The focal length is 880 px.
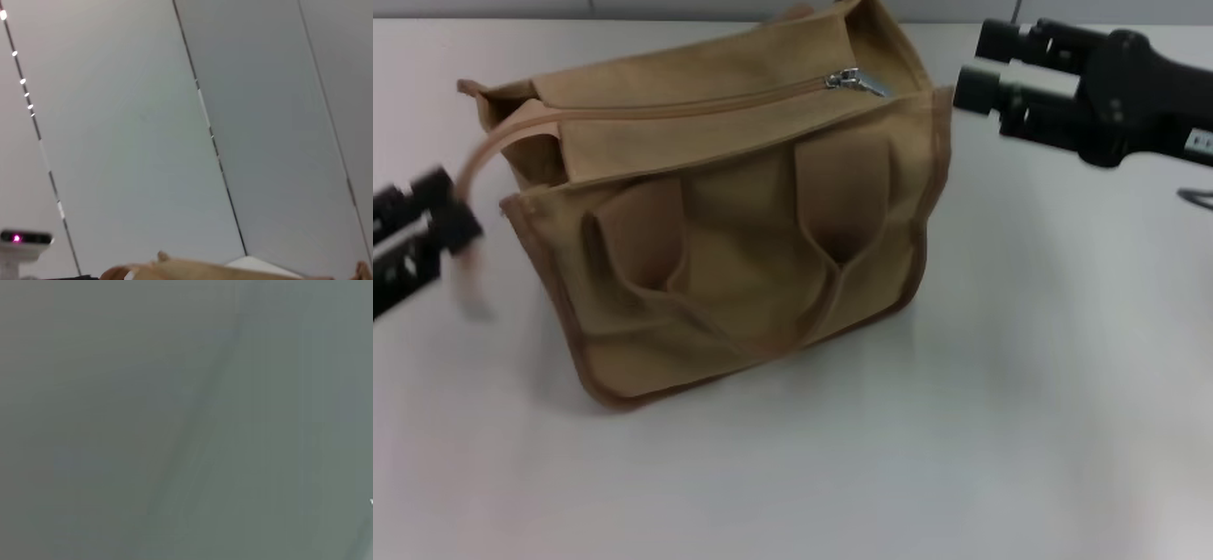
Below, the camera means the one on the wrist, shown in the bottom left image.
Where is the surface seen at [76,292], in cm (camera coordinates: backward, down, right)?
(-51.4, -7.3, -6.3)

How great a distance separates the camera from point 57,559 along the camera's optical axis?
543mm

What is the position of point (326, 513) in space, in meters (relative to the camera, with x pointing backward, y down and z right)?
(-0.784, 0.082, 0.123)

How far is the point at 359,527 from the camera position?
827mm

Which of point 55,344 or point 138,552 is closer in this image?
point 55,344

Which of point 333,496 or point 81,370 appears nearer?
point 81,370

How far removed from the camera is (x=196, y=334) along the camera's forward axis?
603 mm

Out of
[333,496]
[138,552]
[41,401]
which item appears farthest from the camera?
[333,496]

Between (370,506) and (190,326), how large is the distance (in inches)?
12.90

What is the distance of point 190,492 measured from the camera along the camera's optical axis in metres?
0.633

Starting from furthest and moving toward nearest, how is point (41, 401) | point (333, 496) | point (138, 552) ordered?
point (333, 496)
point (138, 552)
point (41, 401)

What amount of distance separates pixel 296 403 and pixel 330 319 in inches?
2.88

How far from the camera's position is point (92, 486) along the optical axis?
55.4cm

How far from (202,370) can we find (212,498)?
0.100 meters

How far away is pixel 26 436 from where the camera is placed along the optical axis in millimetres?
506

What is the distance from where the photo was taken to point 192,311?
0.595m

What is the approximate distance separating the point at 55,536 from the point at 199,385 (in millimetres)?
152

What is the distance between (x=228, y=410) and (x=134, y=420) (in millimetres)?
99

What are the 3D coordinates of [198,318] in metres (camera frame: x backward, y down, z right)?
(-0.601, -0.068, 0.008)

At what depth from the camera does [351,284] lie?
2.427ft

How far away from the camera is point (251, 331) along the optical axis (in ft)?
2.130

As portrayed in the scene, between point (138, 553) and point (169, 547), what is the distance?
33 millimetres

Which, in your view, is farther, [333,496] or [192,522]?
[333,496]
